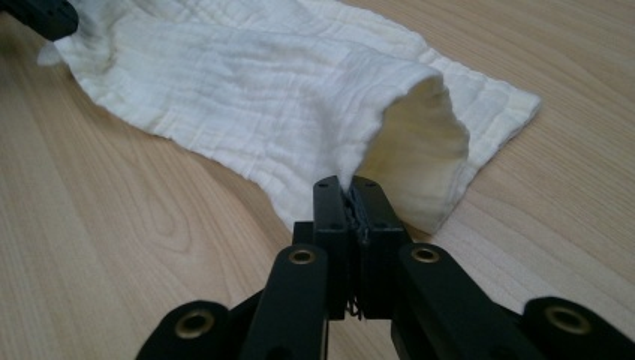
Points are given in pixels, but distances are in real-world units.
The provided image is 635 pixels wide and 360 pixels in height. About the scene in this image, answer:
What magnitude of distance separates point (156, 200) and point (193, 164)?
0.090 feet

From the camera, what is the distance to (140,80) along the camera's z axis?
0.691ft

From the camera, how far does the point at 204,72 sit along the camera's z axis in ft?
0.648

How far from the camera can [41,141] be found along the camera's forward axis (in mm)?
205

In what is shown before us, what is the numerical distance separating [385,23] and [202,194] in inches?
6.39

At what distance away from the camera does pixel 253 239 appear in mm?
157

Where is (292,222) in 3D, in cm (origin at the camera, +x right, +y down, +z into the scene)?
(-1.1, 2.0, 15.2)

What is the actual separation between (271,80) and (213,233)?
8.7cm

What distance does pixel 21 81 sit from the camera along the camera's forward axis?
0.238 meters

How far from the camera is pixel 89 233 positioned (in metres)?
0.168

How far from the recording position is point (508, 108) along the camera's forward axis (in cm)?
17.4

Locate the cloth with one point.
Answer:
(300, 83)

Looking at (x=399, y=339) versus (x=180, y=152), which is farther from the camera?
(x=180, y=152)

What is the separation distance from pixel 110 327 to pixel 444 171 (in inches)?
6.31

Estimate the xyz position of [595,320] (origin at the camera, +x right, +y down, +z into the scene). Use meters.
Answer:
(0.046, 0.023, 0.054)

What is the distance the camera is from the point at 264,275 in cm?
14.7

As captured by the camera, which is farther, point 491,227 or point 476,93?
point 476,93

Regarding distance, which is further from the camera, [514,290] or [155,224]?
[155,224]
